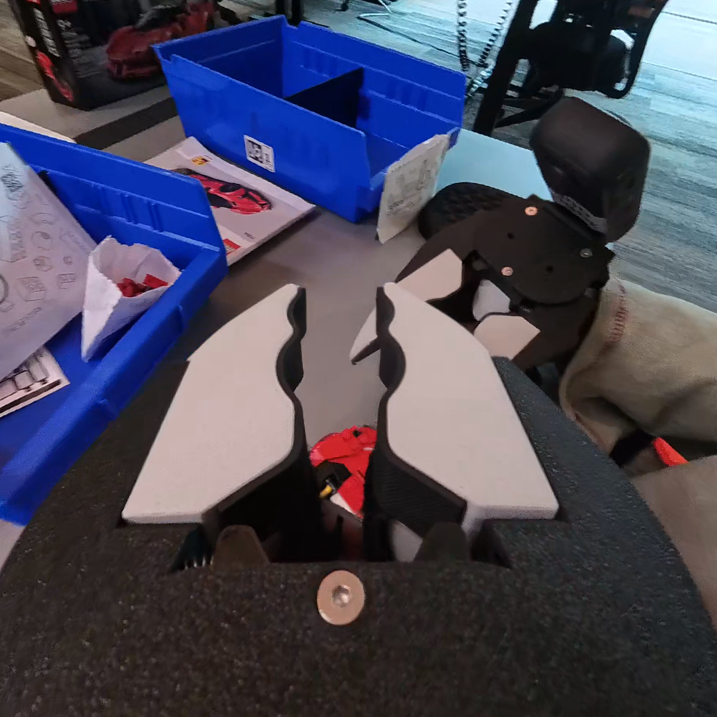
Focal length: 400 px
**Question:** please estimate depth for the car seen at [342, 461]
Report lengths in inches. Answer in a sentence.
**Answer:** From the viewpoint of this photo, the car seen at [342, 461] is 9.7 in away.

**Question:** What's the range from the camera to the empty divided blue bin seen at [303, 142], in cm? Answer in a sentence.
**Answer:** In camera coordinates, the empty divided blue bin seen at [303, 142] has a depth of 36.9 cm.

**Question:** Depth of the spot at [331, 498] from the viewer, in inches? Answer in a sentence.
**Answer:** The spot at [331, 498] sits 9.5 in from the camera.

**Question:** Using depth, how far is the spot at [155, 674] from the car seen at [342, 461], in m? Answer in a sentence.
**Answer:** The vector from the spot at [155, 674] to the car seen at [342, 461] has a length of 0.201 m.

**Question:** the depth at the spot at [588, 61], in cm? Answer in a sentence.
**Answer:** The range from the camera to the spot at [588, 61] is 158.4 cm.

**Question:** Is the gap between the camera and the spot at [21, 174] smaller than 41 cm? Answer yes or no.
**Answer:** Yes.

